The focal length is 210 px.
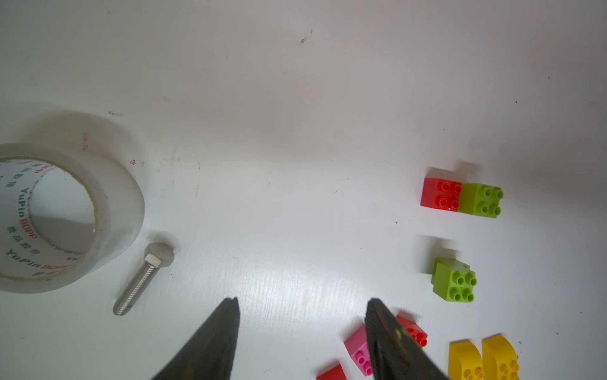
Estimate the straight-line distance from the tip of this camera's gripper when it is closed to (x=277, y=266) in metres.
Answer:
0.13

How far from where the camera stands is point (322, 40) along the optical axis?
21.7 centimetres

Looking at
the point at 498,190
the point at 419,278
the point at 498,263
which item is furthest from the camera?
the point at 498,263

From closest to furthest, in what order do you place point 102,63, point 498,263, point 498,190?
1. point 102,63
2. point 498,190
3. point 498,263

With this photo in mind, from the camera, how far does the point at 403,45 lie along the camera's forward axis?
235 mm

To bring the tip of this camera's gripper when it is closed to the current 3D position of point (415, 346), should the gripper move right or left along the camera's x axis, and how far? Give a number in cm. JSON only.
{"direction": "right", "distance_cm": 3.6}

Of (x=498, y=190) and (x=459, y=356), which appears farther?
(x=459, y=356)

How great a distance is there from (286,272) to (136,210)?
0.15 meters

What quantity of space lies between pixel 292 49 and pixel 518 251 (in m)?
0.38

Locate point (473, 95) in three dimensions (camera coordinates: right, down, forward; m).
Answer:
(0.208, -0.107, 0.257)

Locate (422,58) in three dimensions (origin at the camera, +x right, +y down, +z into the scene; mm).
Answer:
(136, -140, 241)

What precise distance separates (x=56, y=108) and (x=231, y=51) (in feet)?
0.50

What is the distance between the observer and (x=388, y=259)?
24.9cm

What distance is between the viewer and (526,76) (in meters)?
0.27

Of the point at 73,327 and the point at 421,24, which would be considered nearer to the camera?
the point at 73,327

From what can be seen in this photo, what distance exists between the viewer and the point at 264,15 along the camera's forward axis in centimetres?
20.5

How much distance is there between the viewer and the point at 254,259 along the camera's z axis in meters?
0.22

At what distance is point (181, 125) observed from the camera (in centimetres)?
19.7

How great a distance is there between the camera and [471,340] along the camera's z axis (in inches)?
11.07

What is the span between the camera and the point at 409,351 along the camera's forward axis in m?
0.07

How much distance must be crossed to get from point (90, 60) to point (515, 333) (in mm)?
573

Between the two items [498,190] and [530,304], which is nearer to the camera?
[498,190]

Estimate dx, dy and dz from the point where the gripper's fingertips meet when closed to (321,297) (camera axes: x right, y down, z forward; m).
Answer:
(0.022, 0.061, 0.140)

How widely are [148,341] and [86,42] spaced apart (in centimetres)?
25.7

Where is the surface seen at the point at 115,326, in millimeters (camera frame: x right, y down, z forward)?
(-174, 120, 197)

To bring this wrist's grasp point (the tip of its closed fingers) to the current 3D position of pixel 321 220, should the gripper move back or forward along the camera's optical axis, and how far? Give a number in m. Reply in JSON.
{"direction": "forward", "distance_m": 0.134}

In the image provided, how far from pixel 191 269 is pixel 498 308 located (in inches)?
15.41
